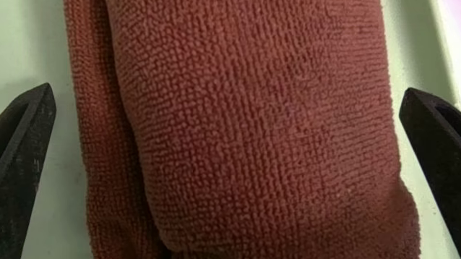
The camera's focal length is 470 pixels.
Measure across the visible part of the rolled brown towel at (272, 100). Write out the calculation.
Physical size ≈ 7.2 cm
Edge pixels: (79, 121), (390, 88)
Size in the image = √((390 - 79)² + (121 - 88)²) = 313 px
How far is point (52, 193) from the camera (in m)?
0.135
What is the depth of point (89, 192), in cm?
11.6
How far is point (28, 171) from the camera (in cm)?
10.2
